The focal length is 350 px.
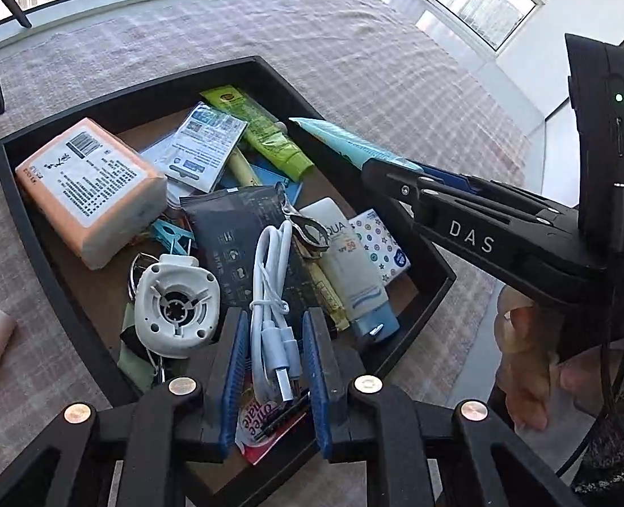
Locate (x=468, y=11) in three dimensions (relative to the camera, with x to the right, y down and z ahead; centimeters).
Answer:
(70.2, -99.5, 110.2)

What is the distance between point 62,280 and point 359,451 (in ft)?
0.773

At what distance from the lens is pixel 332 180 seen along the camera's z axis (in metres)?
0.389

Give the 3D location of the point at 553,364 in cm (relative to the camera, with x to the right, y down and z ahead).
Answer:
(11.9, 5.6, 13.4)

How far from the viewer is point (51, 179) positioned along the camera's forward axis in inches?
8.04

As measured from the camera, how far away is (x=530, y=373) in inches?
5.64

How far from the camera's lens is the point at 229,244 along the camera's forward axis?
0.249 metres

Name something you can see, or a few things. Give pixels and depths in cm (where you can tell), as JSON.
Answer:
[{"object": "checked cloth", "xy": [225, 29], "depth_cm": 44.8}, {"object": "coiled white USB cable", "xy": [273, 296]}, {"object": "black rectangular tray", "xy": [15, 177], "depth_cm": 20.0}]

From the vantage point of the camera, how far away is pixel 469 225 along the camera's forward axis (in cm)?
11.9

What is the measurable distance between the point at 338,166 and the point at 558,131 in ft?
3.471

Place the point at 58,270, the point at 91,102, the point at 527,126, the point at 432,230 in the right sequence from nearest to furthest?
the point at 432,230 → the point at 58,270 → the point at 91,102 → the point at 527,126

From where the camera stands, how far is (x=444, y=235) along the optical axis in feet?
0.418

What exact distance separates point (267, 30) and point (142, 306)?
0.509 meters

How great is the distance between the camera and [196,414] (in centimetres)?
7.4

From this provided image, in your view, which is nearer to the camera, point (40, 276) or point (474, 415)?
point (474, 415)

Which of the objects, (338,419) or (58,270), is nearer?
(338,419)

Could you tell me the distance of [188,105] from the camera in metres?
0.343

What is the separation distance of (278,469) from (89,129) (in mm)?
303
